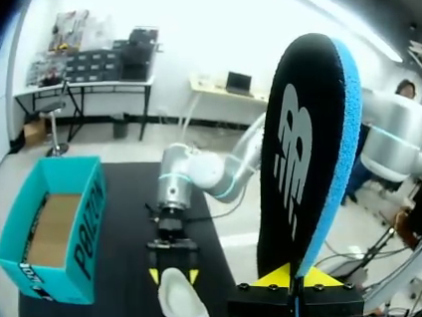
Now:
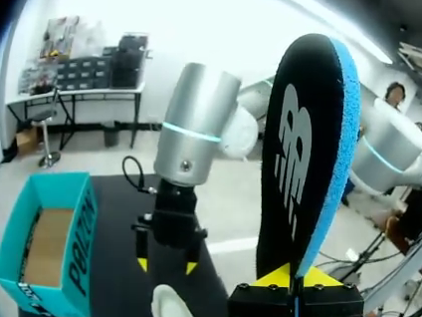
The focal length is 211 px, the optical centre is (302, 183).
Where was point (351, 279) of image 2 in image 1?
[357, 275]
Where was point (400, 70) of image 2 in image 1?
[410, 68]
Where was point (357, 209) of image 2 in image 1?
[366, 206]
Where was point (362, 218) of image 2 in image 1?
[370, 215]
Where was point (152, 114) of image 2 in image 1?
[162, 107]
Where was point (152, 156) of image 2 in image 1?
[161, 148]
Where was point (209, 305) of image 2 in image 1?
[217, 292]
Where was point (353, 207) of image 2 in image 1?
[362, 204]
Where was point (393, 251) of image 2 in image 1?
[402, 246]
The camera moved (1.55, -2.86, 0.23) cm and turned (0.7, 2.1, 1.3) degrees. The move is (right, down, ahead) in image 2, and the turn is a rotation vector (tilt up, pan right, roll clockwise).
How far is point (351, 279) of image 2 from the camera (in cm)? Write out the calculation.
Same point in image 1: (357, 275)
Lens distortion: too large to triangulate
Estimated depth ≈ 125.5 cm
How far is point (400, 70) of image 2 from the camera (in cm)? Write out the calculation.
Same point in image 1: (410, 68)
Lens distortion: too large to triangulate
Estimated depth ≈ 386.0 cm
